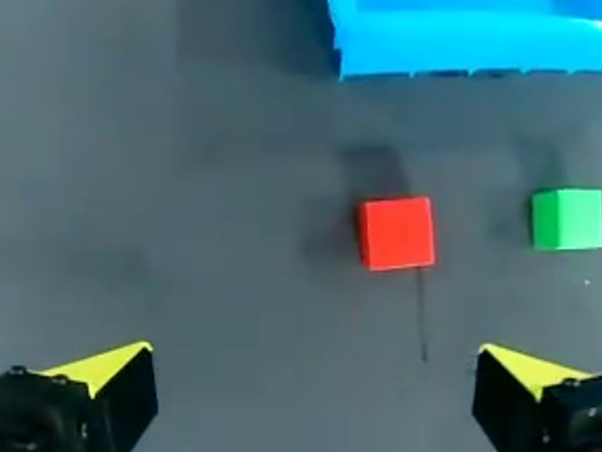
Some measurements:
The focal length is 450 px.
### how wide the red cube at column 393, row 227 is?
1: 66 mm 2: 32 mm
2

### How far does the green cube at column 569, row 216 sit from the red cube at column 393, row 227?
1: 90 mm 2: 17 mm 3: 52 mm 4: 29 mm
1

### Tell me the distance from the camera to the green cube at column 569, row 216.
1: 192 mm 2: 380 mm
1

